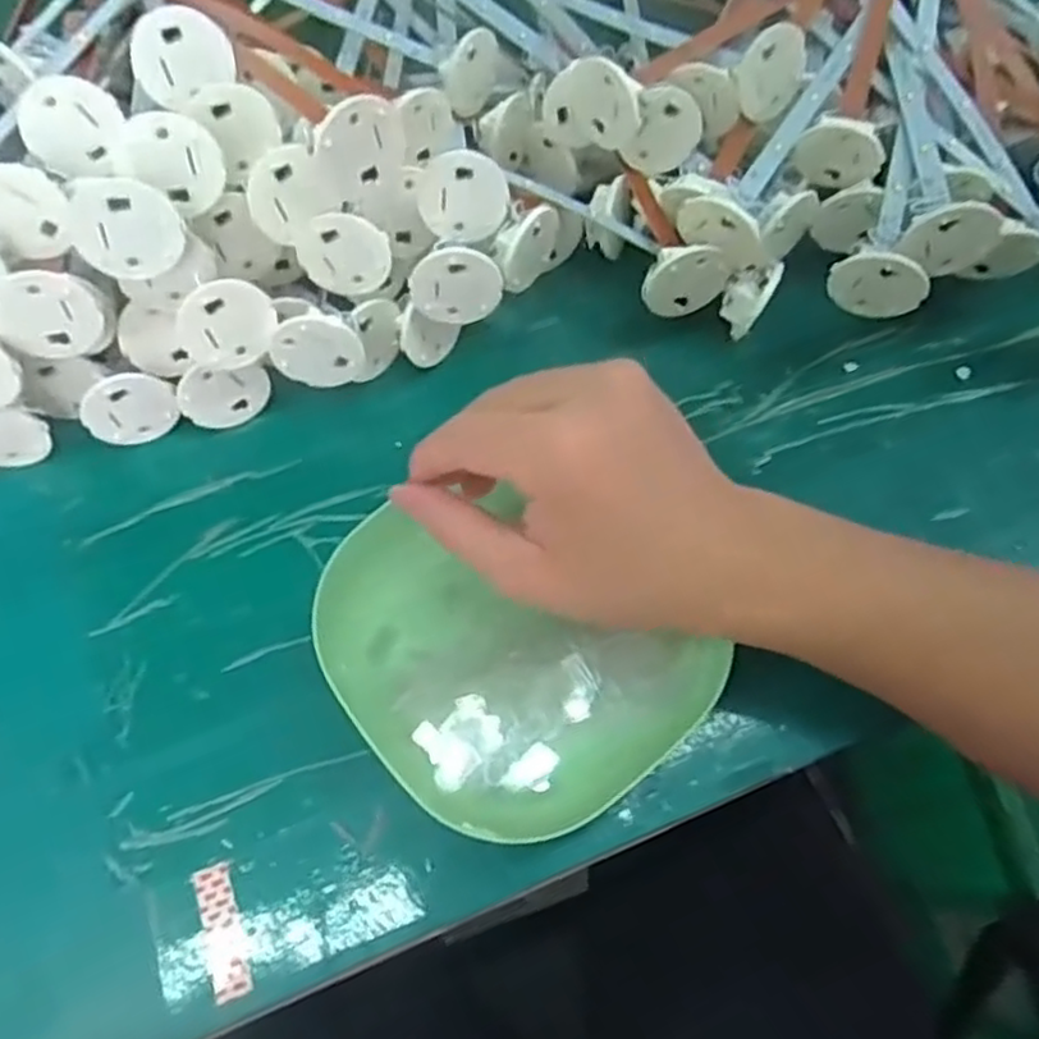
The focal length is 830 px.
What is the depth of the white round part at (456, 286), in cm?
35.0
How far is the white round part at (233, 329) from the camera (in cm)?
33.4
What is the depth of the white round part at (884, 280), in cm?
34.6
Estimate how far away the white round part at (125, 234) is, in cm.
30.9
